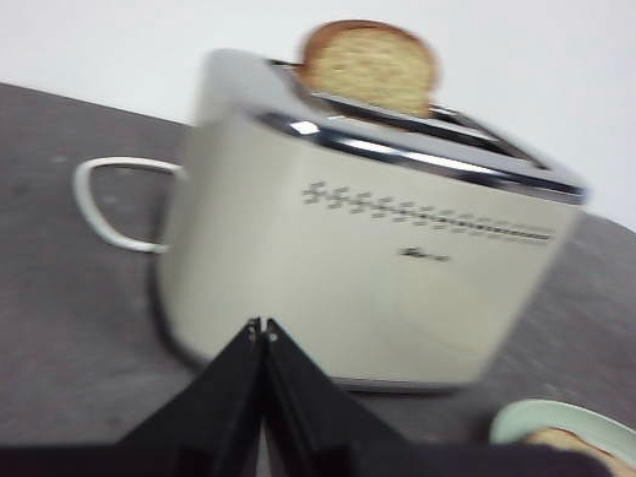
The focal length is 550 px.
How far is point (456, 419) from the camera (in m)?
0.404
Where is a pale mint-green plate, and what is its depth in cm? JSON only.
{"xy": [523, 417], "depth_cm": 40.1}
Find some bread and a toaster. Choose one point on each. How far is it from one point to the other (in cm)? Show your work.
Bread: pixel (368, 61), depth: about 37.3 cm
Toaster: pixel (397, 237), depth: about 31.4 cm
Offset in the image plane: about 11.6 cm
Depth offset = 37.3 - 31.4 = 5.9 cm
Total distance = sqrt(offset in the image plane^2 + depth offset^2) = sqrt(11.6^2 + 5.9^2) = 13.0 cm
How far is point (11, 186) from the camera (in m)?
0.493
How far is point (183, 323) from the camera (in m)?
0.344
